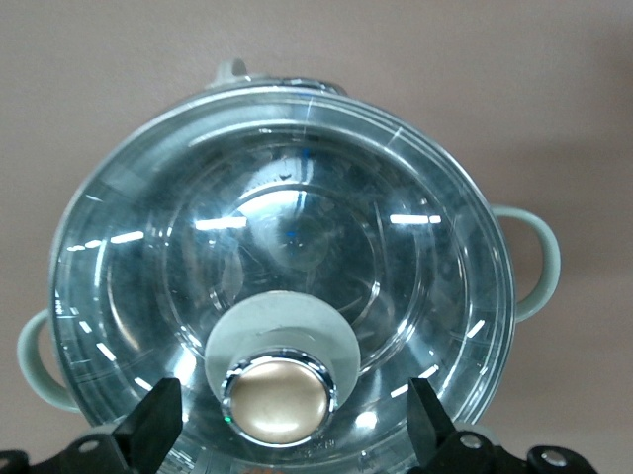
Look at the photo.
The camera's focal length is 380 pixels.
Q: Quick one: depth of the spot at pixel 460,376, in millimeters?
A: approx. 201 mm
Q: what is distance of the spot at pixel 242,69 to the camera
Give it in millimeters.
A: approx. 294 mm
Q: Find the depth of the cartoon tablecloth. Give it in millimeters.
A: I'd need a view that shows the cartoon tablecloth, and this one doesn't.
